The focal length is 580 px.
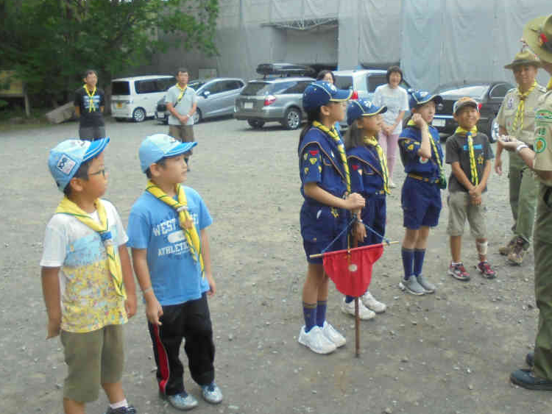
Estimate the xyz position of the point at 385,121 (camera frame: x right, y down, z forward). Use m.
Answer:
(1.71, -1.33, 8.88)

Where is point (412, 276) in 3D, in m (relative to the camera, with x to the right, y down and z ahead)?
(1.16, 0.59, 4.87)

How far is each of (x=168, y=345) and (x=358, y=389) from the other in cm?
115

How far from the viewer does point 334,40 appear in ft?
86.8

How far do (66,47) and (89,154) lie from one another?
21.9 meters

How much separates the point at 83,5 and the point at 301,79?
1019cm

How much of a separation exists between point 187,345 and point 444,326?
196 cm

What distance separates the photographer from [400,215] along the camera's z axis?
7.20m

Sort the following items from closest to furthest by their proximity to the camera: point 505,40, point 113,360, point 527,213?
point 113,360 → point 527,213 → point 505,40

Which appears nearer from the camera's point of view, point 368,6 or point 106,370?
point 106,370

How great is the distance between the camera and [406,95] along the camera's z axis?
8.85m

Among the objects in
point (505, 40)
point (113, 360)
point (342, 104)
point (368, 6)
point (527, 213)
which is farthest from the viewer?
point (368, 6)

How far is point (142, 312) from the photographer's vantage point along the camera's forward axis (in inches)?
177

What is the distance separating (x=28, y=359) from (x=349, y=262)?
2.20 m

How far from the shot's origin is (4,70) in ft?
71.6

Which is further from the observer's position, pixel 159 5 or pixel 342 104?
pixel 159 5

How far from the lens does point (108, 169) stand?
1098 centimetres

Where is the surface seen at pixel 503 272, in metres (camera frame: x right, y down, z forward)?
(2.10, 0.60, 5.22)

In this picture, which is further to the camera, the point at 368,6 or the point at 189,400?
the point at 368,6

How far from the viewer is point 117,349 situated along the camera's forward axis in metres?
2.96

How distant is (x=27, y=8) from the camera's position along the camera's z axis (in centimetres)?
2307

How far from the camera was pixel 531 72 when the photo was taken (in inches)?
200

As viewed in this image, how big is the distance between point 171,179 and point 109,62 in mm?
22029
